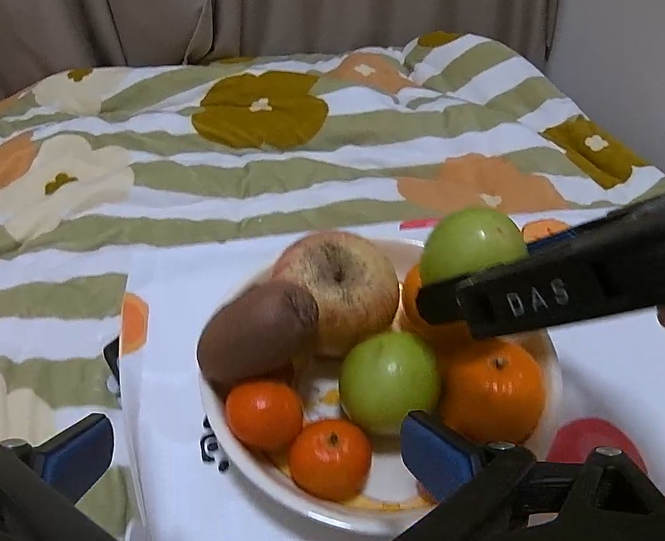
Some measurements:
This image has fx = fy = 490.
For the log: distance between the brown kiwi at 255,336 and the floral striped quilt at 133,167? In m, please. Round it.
approximately 0.65 m
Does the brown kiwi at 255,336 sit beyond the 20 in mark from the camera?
no
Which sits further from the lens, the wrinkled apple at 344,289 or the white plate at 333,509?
the wrinkled apple
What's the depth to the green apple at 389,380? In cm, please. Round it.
approximately 23 cm
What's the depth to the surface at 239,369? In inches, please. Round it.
approximately 9 in
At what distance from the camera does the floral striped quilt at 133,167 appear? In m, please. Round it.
approximately 0.76 m
